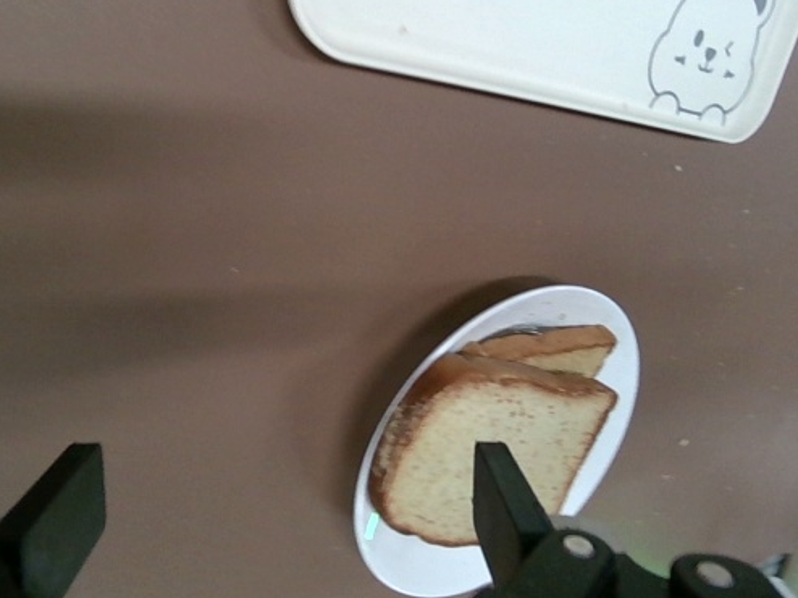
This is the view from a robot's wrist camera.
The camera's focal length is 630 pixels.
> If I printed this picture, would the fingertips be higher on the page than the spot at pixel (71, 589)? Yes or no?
Yes.
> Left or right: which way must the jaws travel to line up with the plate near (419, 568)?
Right, as far as I can tell.
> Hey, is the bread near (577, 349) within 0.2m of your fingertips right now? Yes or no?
no
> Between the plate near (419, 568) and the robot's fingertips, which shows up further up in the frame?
In the frame, the robot's fingertips appear further up.
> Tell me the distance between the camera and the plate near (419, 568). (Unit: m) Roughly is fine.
0.40m or so.
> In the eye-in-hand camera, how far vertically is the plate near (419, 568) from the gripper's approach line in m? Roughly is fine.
Roughly 0.18m down.
